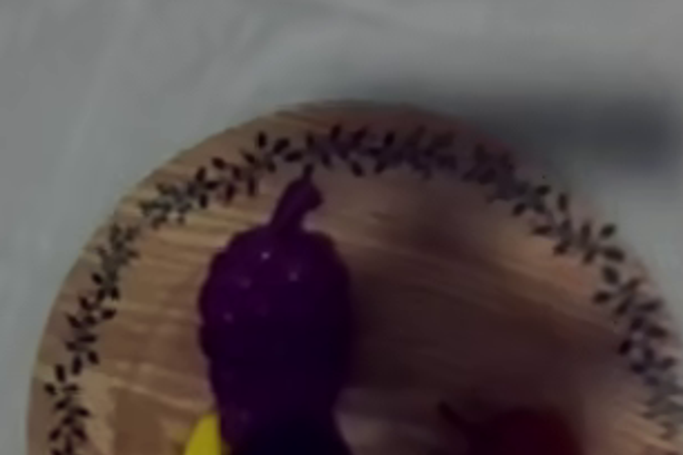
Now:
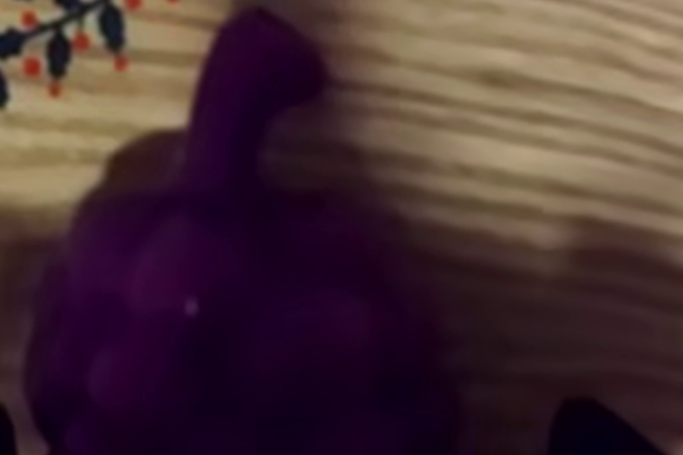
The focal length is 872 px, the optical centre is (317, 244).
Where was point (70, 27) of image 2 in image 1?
[236, 182]
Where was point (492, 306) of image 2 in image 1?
[374, 302]
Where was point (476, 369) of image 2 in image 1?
[367, 328]
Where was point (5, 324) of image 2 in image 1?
[185, 295]
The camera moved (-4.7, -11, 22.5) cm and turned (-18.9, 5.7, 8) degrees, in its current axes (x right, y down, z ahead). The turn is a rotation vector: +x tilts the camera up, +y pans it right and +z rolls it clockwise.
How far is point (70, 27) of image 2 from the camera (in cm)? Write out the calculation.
Match in image 1: (236, 182)
Lens distortion: too large to triangulate
Depth by eye ≈ 13.9 cm
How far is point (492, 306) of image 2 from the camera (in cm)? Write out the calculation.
Match in image 1: (374, 302)
Lens distortion: small
With the camera's turn undone = (374, 302) rotated by (18.9, -5.7, -8) degrees = (274, 7)
Shift in y = 7 - 306 = -299 px
Pixels from centre = 7 - 244 = -237 px
Depth = (focal length · move down - pixels from centre · move ahead) / shift = (872 · (-11) - (-237) · 22.5) / (-299) = (-9592 - (-5332.5)) / (-299) = -4259.5 / (-299) = 14.2 cm
